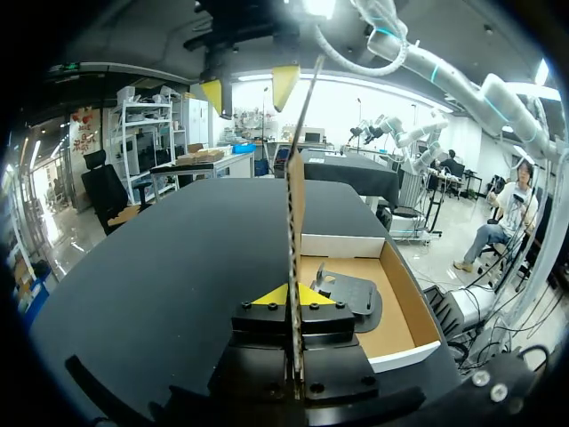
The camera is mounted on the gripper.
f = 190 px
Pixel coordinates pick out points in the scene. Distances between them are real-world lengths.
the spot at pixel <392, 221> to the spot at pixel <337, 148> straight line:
3297 mm
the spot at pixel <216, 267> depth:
276 mm
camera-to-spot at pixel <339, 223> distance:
418 mm
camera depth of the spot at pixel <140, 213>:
441 mm
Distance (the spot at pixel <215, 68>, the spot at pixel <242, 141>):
4518 mm
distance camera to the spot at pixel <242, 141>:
4118 mm
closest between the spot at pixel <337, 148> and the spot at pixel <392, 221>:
the spot at pixel <392, 221>
